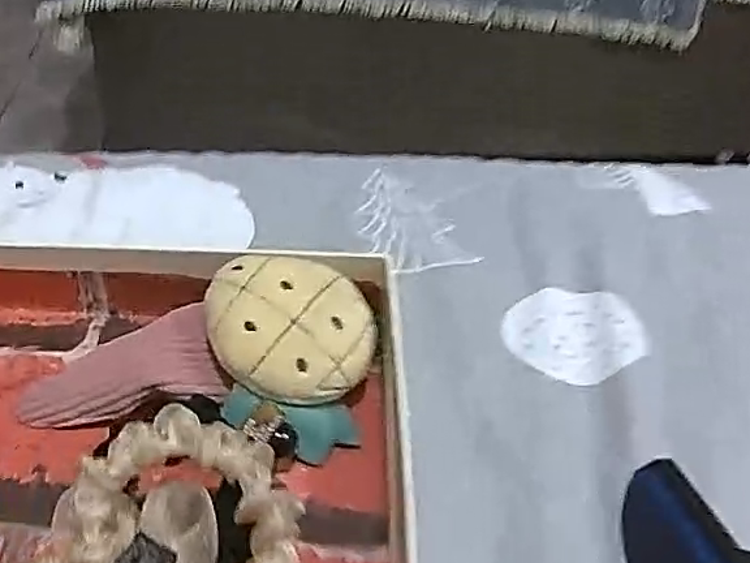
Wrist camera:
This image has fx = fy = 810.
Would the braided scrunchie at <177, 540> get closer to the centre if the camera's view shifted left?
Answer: yes
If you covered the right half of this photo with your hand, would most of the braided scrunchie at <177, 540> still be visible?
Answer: yes
